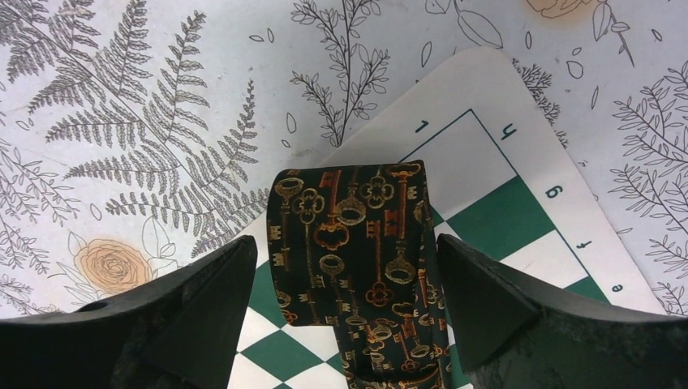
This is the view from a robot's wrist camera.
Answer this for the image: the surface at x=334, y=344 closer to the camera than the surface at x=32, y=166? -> no
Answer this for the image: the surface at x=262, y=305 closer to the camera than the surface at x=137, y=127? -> no
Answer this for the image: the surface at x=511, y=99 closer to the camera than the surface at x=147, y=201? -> yes
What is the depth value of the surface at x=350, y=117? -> It's roughly 14.3 centimeters from the lens.
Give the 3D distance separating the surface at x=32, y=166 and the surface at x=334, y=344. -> ~17.6 centimeters
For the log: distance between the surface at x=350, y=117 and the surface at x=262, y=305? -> ~11.4 centimeters
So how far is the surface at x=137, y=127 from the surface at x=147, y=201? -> They're about 3.6 centimeters apart.
